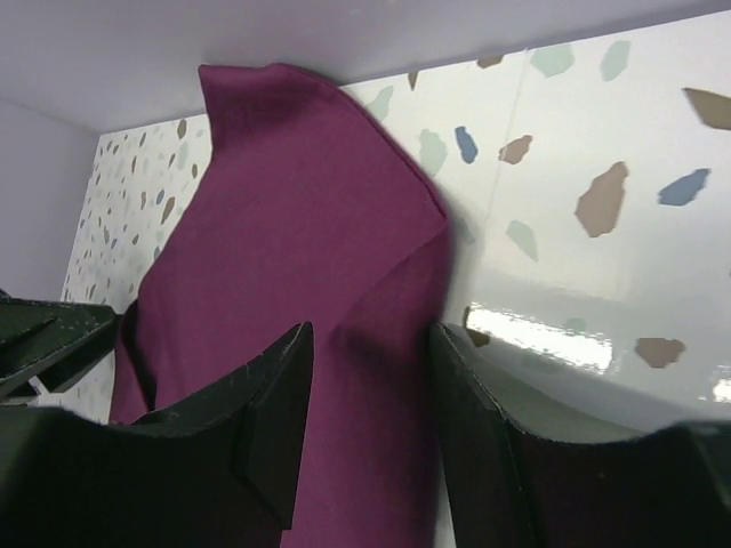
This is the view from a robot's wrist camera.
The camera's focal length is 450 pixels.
Which way should the end effector shift to line up with the plum-purple cloth at pixel (313,223), left or right?
Left, no doubt.
Is the plum-purple cloth at pixel (313,223) beyond where the jaws end up after a 9.5 cm advance along their pointing direction?
no
